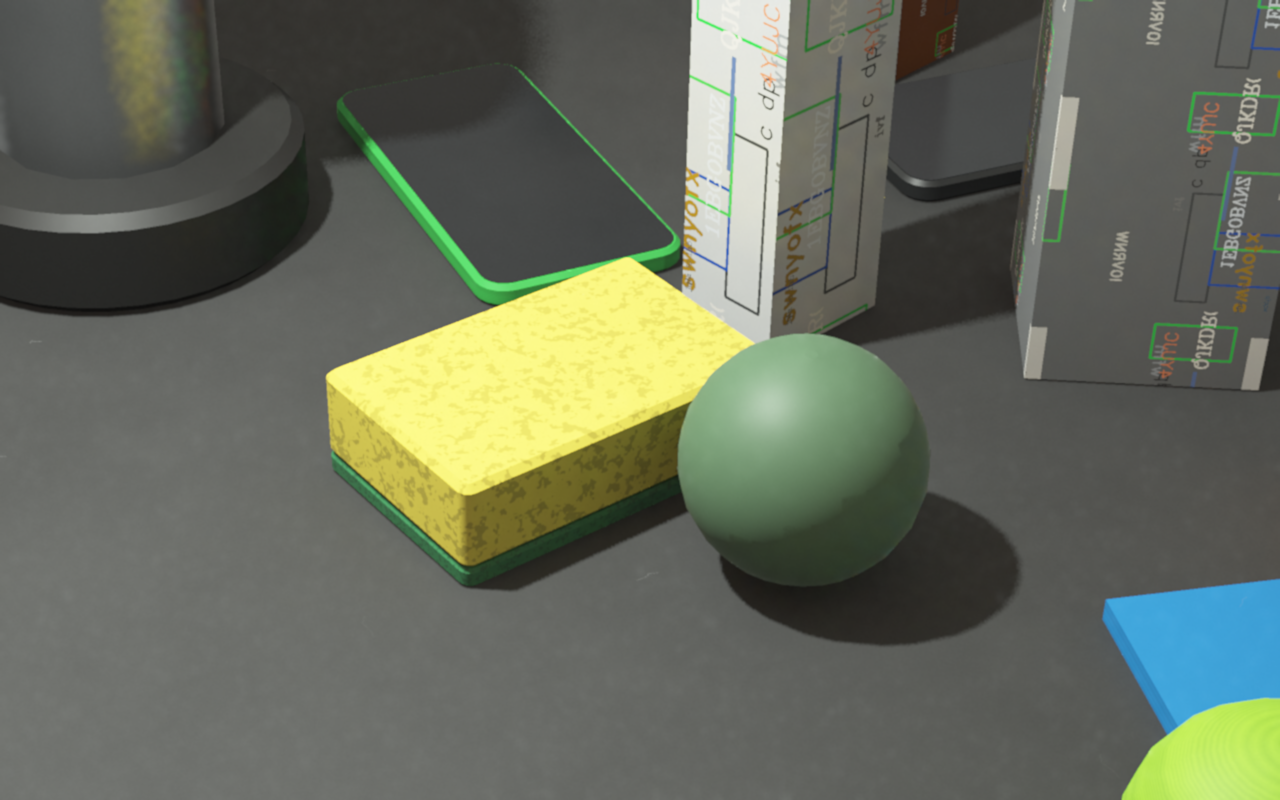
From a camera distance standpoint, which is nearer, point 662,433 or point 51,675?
point 51,675

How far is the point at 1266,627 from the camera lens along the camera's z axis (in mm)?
621

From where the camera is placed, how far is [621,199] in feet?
2.612

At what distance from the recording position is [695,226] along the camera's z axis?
73.0 cm

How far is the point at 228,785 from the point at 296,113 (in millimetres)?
285

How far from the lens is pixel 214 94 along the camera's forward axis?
0.764m

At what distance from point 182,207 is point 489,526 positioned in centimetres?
17.2

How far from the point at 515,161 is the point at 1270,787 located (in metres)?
0.401

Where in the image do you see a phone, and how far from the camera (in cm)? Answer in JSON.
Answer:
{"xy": [503, 181], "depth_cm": 80.4}

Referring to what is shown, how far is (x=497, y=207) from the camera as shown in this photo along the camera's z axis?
79.0 cm

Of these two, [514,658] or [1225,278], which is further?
[1225,278]

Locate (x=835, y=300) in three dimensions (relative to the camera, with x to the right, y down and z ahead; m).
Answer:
(0.061, -0.031, 0.742)

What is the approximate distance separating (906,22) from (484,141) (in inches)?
6.60

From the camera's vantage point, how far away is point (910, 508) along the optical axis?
617 millimetres

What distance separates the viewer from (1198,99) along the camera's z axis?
26.37 inches

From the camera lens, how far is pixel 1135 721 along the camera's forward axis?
0.600m

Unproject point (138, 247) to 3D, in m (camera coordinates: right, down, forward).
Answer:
(-0.154, -0.047, 0.732)

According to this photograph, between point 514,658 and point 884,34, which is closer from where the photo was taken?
point 514,658
